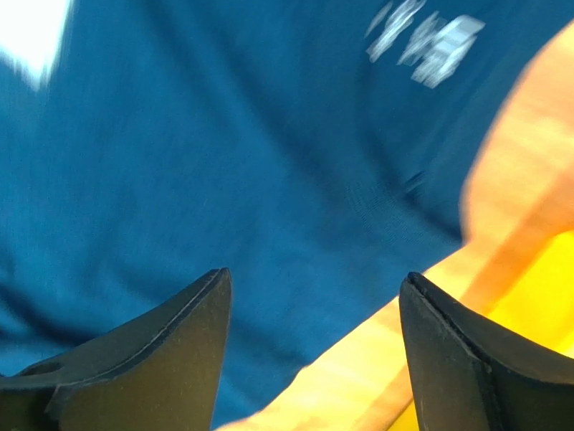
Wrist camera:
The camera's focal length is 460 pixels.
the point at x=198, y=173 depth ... 0.198 m.
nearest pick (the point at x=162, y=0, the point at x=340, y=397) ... The point at x=162, y=0.
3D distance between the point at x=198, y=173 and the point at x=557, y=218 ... 0.176 m.
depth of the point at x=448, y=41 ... 0.182 m.
